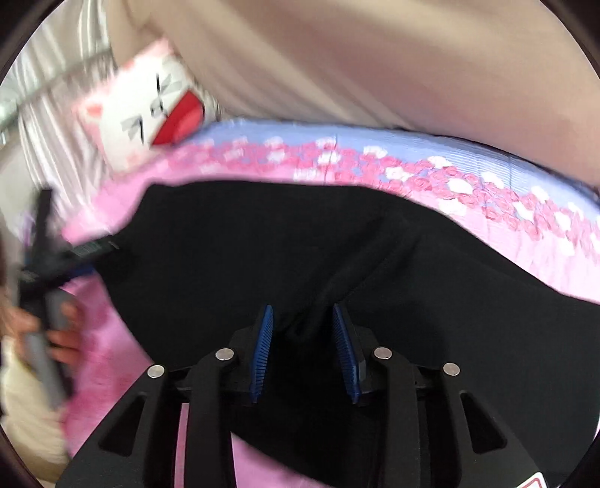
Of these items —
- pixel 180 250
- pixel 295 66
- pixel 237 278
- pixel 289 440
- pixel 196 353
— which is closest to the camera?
pixel 289 440

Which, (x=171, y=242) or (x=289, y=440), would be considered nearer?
(x=289, y=440)

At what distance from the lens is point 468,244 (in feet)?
0.49

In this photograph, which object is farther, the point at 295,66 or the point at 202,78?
the point at 202,78

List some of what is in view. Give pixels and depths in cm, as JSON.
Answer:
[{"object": "pants", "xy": [300, 244], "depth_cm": 17.8}]

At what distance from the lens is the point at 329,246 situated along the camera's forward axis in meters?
0.17

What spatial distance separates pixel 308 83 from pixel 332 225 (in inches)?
12.63

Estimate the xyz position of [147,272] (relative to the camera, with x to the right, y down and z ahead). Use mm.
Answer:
(-147, 19, 189)

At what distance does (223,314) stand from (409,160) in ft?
0.90

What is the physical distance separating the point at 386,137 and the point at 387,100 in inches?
2.60

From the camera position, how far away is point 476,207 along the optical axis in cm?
18.9

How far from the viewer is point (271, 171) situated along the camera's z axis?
281 millimetres

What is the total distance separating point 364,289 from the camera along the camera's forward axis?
0.471ft

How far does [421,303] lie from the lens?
13.0cm

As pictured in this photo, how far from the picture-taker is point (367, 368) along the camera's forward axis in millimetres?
72

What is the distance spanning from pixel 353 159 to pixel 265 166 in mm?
115

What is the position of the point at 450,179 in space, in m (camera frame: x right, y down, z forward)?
(0.176, -0.087, 0.226)

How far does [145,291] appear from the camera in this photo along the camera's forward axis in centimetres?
17.4
